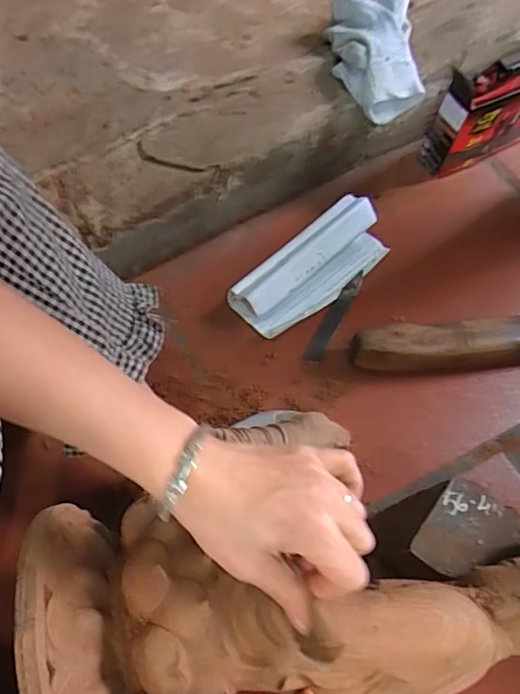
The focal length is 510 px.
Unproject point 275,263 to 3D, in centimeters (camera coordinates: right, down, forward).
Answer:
(1.4, -9.6, 64.3)

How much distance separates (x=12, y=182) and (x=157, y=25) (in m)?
0.582

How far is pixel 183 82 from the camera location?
75.2 centimetres

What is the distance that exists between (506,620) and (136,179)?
22.07 inches

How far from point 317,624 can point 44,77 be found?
2.619 ft

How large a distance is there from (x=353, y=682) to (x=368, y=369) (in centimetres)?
37.4

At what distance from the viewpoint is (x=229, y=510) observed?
0.830 ft

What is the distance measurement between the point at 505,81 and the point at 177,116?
0.430 metres

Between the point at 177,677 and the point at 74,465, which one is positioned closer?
the point at 177,677

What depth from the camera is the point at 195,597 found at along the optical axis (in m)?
0.276

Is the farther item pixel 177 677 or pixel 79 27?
pixel 79 27

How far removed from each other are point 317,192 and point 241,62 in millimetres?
223

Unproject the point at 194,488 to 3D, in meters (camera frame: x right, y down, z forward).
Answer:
(-0.035, 0.075, 0.258)

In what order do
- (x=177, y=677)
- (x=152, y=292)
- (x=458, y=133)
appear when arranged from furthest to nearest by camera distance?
(x=458, y=133)
(x=152, y=292)
(x=177, y=677)

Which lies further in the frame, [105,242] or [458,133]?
[458,133]

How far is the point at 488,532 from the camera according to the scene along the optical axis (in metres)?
0.413

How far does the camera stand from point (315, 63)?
75.5 cm

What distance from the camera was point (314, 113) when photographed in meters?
0.692

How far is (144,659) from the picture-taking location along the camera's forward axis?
10.29 inches

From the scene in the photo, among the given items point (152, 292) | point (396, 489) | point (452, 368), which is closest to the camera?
point (152, 292)

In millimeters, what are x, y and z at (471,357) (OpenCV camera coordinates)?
(236, 18, 616)

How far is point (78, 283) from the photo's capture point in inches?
16.49

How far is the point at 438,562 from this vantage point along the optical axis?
0.391 meters
